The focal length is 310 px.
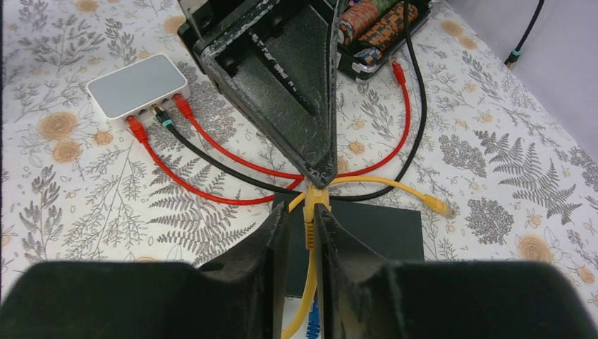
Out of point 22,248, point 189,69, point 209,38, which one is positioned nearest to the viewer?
point 209,38

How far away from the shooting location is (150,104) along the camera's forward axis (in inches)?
14.23

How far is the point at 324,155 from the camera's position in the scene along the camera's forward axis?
15.0cm

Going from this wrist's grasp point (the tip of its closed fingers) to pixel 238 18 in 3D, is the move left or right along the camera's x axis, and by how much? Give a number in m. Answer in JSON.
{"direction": "left", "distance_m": 0.027}

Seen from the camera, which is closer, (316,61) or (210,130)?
(316,61)

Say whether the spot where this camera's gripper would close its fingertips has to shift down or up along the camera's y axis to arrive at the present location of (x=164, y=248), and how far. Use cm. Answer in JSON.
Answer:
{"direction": "down", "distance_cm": 5.7}

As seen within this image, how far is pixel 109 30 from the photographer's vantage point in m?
0.437

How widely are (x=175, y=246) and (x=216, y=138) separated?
135mm

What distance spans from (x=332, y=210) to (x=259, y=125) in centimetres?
19.0

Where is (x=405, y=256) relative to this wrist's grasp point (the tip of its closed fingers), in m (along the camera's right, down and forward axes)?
(0.105, 0.064, 0.154)

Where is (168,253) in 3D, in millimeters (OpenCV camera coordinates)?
(-133, 81, 304)

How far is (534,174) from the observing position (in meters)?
0.401

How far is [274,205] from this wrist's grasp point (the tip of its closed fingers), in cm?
17.2

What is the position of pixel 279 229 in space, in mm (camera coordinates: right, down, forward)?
(-8, 20, 110)

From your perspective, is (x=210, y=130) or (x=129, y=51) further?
(x=129, y=51)

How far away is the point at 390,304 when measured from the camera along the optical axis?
3.6cm

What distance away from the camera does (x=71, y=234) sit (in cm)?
30.1

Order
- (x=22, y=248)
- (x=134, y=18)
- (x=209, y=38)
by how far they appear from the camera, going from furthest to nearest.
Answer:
1. (x=134, y=18)
2. (x=22, y=248)
3. (x=209, y=38)

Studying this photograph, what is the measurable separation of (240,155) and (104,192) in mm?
151

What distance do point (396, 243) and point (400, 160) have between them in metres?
0.121

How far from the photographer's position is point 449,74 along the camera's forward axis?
47.3 cm

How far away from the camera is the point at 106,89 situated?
0.361m

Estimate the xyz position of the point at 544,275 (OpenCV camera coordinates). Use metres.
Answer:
(0.027, 0.011, 0.034)

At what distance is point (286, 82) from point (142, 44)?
386 millimetres

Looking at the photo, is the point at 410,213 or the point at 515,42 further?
the point at 515,42

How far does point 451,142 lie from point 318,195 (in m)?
0.327

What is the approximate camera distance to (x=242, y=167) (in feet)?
1.173
